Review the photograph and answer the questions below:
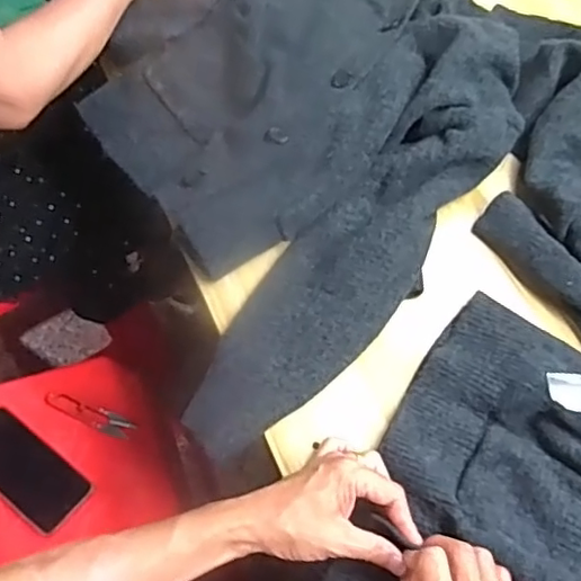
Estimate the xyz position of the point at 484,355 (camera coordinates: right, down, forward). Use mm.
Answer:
(185, 62, 631)

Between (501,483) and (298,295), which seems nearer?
(501,483)

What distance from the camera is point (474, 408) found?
1.984 ft

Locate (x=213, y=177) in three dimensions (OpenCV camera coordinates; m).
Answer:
(-0.079, -0.115, 0.690)

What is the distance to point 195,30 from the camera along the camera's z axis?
29.19 inches

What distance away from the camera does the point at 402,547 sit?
519 millimetres

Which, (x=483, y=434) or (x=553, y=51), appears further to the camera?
(x=553, y=51)

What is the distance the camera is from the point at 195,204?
0.676m

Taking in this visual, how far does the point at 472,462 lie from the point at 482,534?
6.6 centimetres

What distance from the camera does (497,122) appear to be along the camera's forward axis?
71.7 centimetres

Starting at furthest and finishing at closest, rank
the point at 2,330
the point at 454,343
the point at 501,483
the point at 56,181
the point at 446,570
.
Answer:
the point at 2,330 → the point at 56,181 → the point at 454,343 → the point at 501,483 → the point at 446,570

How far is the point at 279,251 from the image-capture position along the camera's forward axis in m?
0.694

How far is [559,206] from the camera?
68.3 cm

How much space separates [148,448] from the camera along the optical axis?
2.654 feet

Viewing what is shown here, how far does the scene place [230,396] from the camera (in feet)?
1.998

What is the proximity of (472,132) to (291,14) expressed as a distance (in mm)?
247

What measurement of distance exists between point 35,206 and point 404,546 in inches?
24.23

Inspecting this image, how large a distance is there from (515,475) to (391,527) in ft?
0.428

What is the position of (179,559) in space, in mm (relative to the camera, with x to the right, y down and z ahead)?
(-79, 192, 470)

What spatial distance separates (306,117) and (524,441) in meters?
0.400

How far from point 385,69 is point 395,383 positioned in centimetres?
35.9

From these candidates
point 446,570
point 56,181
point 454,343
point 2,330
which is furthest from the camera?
point 2,330

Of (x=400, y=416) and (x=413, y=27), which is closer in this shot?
(x=400, y=416)
